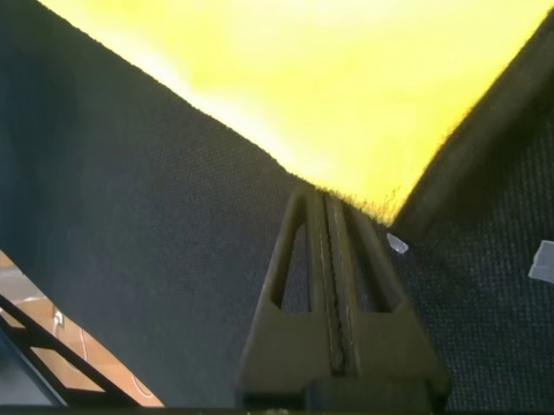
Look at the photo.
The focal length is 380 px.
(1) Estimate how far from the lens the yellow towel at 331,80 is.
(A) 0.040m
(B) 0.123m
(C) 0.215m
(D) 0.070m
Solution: (B) 0.123m
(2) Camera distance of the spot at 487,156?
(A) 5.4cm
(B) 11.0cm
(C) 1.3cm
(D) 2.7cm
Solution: (B) 11.0cm
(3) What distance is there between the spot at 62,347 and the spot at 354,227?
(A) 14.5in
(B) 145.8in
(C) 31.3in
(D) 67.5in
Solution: (A) 14.5in
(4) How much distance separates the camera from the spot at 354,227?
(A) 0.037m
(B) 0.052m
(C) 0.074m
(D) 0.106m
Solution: (D) 0.106m
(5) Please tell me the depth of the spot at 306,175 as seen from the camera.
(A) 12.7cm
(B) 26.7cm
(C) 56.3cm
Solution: (A) 12.7cm
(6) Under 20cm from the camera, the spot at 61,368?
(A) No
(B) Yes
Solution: (A) No
